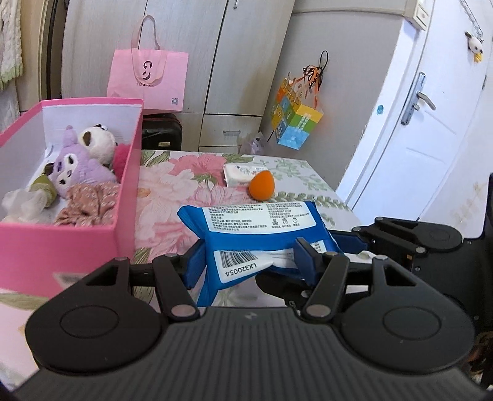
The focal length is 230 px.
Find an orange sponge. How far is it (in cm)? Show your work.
Location: (262, 184)
Edges: (247, 188), (274, 184)
Size in the image = sqrt((274 - 247)**2 + (188 - 184)**2) = 27 px
Physical size ~ 4.3 cm
Depth = focal length * physical size / size in the image = 230 * 4.3 / 27 = 36.6 cm
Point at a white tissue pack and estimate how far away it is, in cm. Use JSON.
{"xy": [239, 174], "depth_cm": 38.8}
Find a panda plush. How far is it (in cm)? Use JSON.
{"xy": [97, 144], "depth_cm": 27.9}
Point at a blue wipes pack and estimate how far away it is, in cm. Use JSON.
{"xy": [262, 228], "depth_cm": 16.1}
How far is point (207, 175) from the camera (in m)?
0.398
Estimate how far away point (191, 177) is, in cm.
37.9
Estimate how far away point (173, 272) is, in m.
0.089
